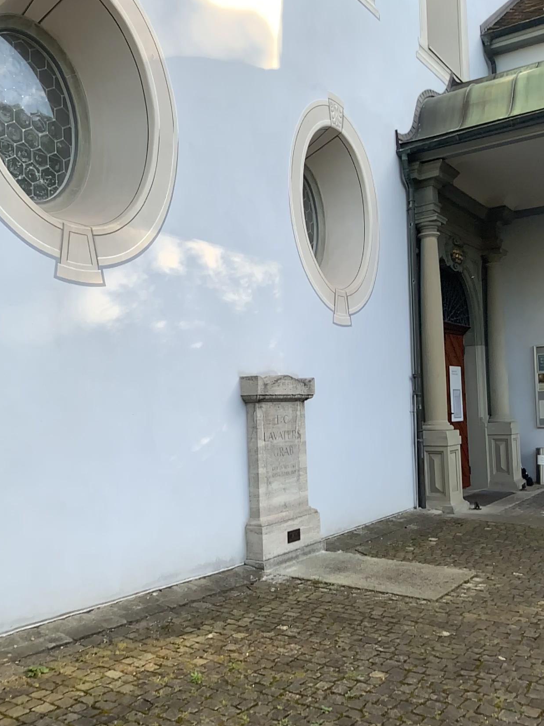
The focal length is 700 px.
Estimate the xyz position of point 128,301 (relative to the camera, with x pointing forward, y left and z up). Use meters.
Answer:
(4.80, 0.99, 0.42)

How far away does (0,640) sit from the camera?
3774 mm

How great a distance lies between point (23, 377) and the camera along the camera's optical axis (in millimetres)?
4043

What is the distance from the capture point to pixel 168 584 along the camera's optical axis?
4.81 m

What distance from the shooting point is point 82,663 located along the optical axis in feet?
11.7

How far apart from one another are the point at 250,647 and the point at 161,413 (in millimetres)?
1755

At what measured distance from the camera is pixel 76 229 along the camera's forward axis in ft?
14.7

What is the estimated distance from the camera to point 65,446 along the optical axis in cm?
427

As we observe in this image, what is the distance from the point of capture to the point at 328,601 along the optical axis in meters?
4.71

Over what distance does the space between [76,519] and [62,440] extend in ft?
1.64

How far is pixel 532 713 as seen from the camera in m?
3.04

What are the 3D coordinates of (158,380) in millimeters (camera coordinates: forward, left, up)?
(4919, 805, -126)

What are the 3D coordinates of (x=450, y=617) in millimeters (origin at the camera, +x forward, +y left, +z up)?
(4365, -1113, -1588)

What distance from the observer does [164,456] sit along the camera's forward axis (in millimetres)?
4895
